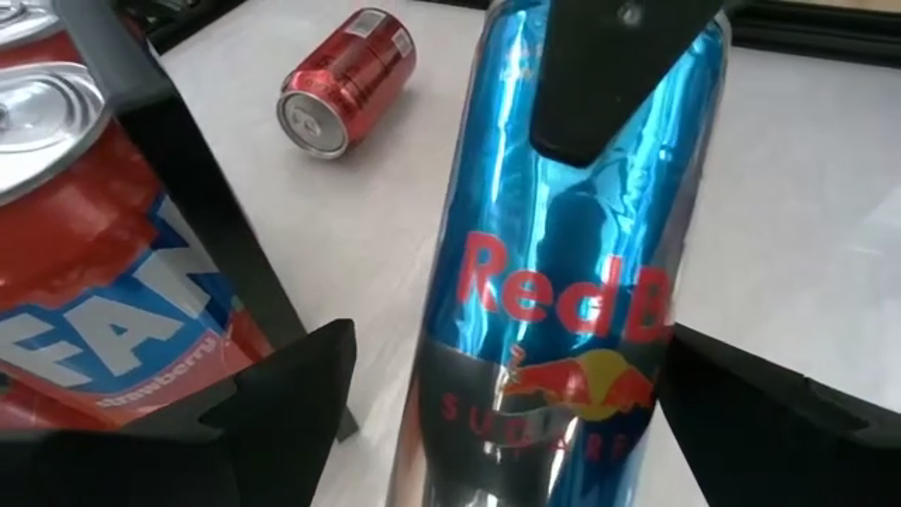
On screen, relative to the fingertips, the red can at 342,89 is higher.
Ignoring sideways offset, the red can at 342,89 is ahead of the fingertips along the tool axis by 23.1 cm.
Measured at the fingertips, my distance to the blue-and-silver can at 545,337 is 3.2 cm.
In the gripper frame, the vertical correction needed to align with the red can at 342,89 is 5.8 cm up.
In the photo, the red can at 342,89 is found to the left of the gripper.
